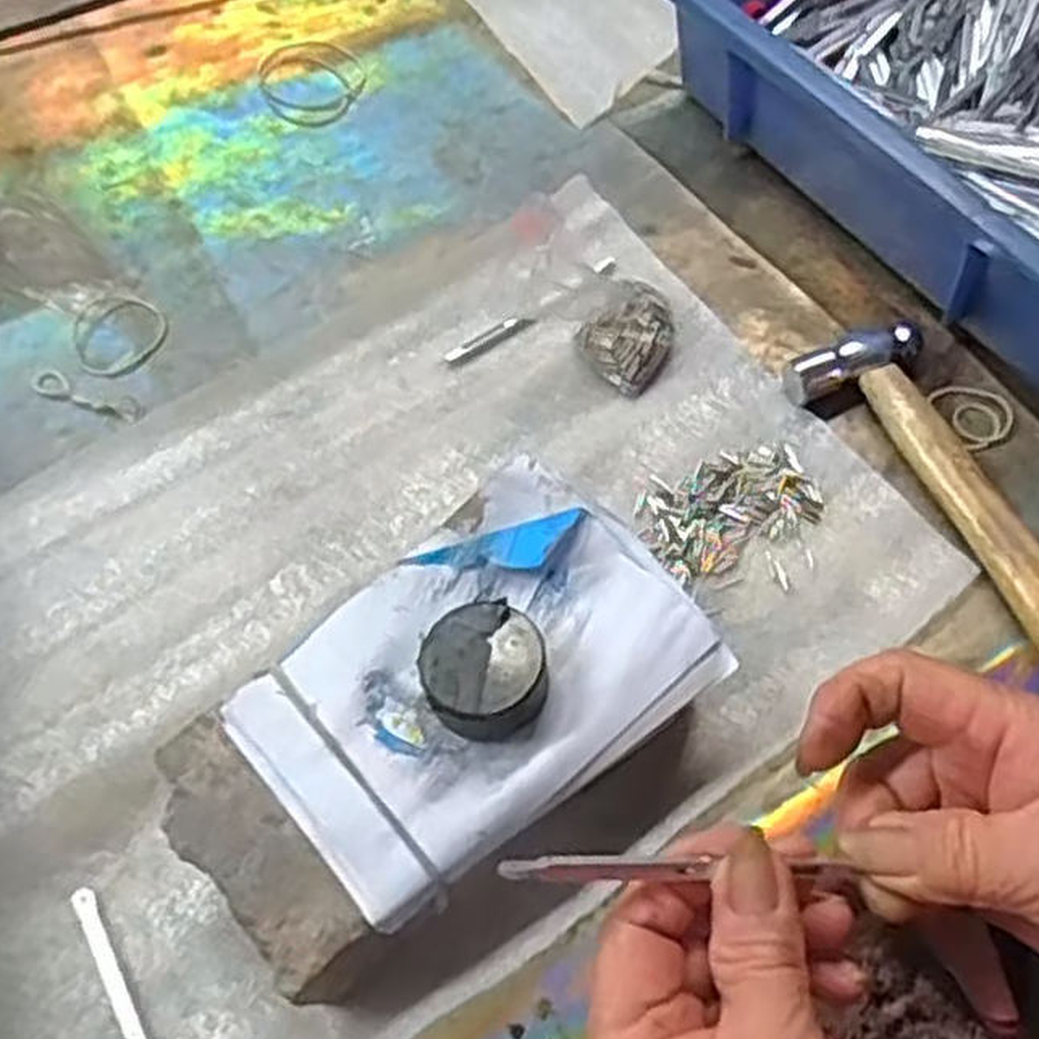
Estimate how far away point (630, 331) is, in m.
0.464
